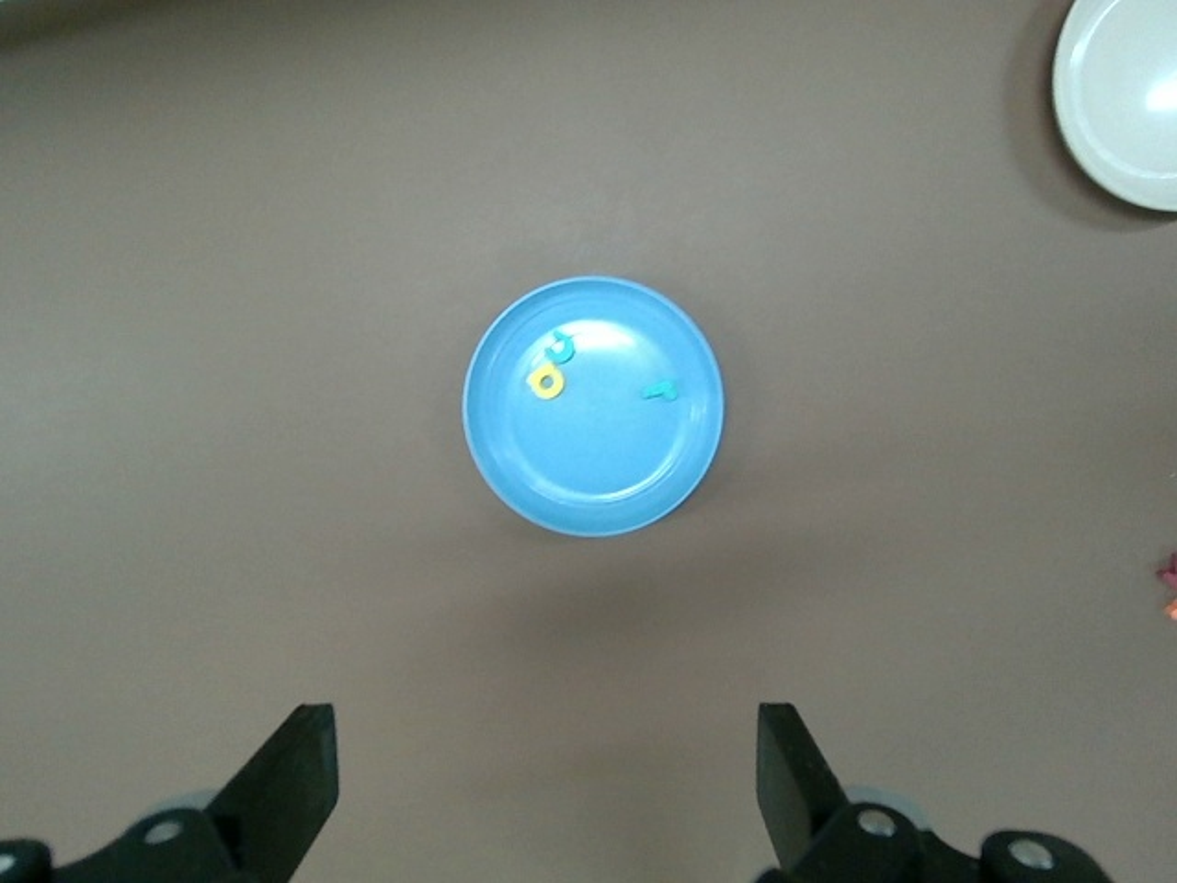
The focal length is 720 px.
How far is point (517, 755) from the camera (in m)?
0.609
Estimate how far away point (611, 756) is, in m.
0.607
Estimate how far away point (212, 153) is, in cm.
54.6
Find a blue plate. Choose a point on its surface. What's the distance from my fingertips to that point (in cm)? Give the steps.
Where the fingertips would meet: at (549, 719), depth ~ 16.4 cm
Blue plate: at (594, 387), depth ~ 55.7 cm
Forward = object depth - fingertip depth = 55.7 - 16.4 = 39.3 cm
Right of the fingertips ~ 1.1 cm
Down from the fingertips ~ -11.1 cm
Straight-line distance = sqrt(forward**2 + right**2 + down**2) = sqrt(39.3**2 + 1.1**2 + (-11.1)**2) = 40.9 cm
